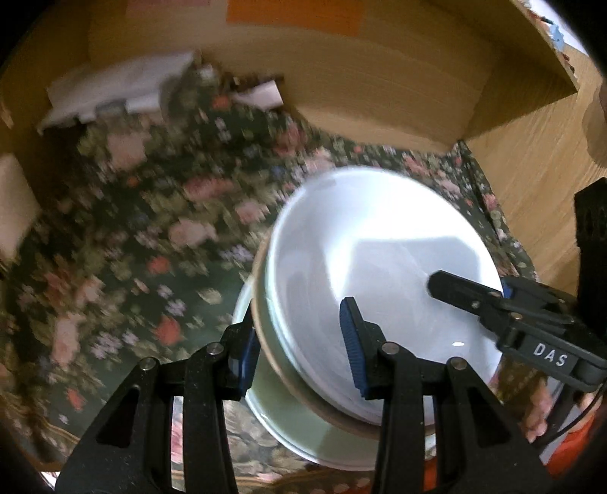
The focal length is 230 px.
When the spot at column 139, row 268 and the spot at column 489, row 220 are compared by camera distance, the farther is the spot at column 489, row 220.
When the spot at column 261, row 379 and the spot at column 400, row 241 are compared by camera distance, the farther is the spot at column 400, row 241.
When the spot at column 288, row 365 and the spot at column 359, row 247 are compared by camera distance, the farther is the spot at column 359, row 247.
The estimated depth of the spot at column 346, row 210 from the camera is 151 mm.
